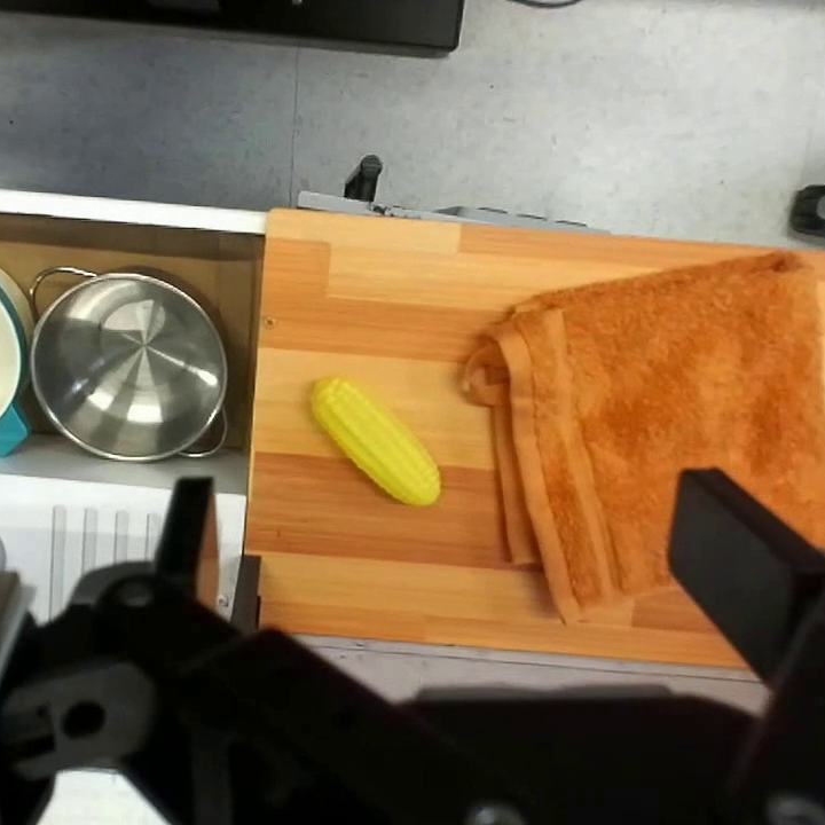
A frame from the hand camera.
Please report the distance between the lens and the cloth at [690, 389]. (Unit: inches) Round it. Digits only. 18
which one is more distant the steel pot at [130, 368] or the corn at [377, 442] steel pot
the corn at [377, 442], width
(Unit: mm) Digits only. 35
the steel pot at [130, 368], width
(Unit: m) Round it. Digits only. 0.12
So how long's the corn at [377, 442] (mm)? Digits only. 94
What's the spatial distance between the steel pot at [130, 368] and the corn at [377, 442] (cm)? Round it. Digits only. 18
